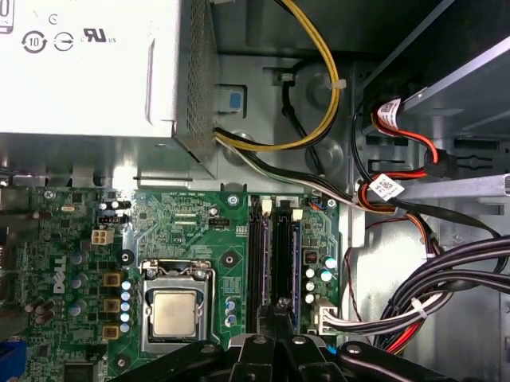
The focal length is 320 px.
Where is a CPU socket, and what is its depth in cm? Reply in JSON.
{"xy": [178, 306], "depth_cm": 22.2}
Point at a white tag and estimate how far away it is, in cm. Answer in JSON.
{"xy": [383, 186], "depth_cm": 16.4}
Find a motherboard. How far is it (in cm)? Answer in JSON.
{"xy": [124, 276], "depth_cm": 22.5}
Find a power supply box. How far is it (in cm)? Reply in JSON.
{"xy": [108, 79], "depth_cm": 9.0}
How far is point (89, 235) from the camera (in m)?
0.227
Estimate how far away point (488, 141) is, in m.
0.246
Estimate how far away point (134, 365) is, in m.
0.224
